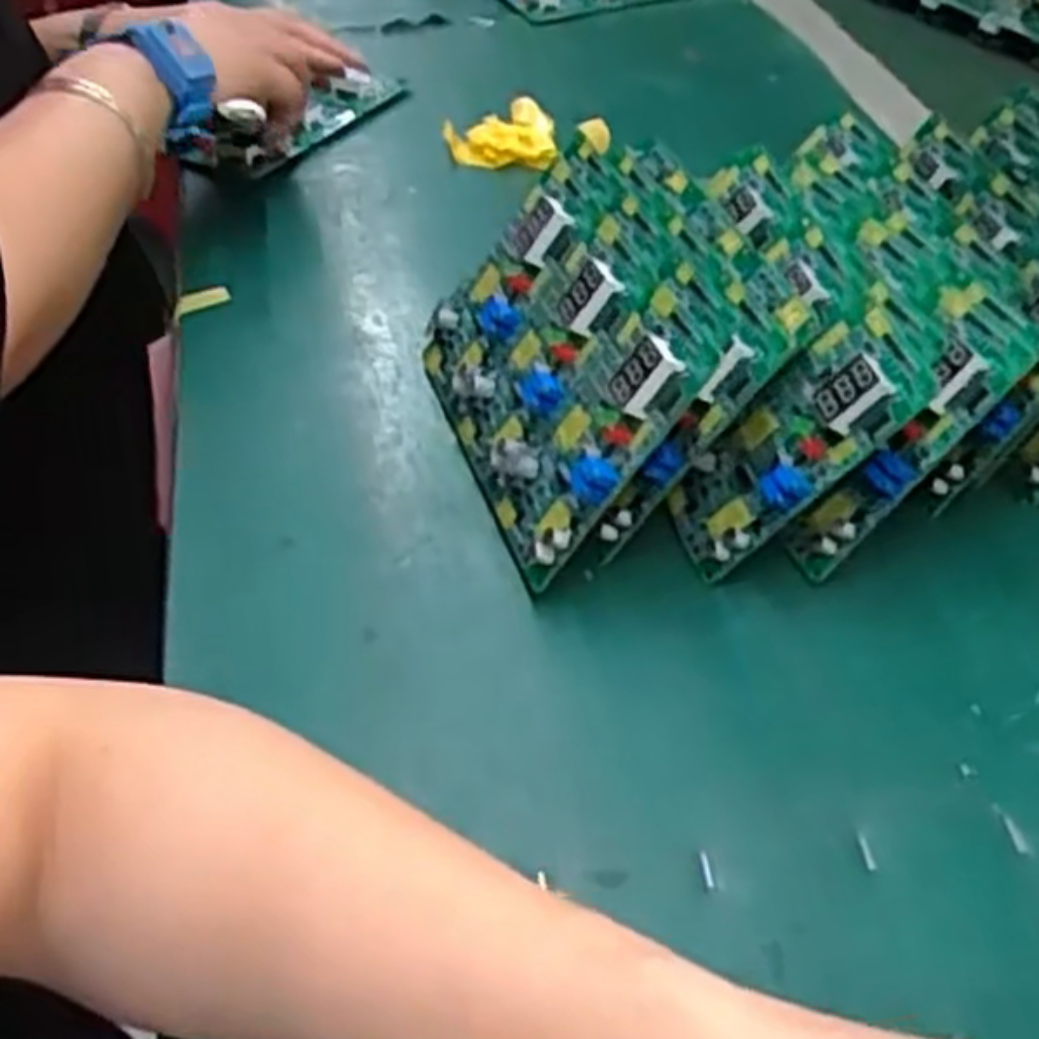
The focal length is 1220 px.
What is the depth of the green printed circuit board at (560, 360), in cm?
45.5
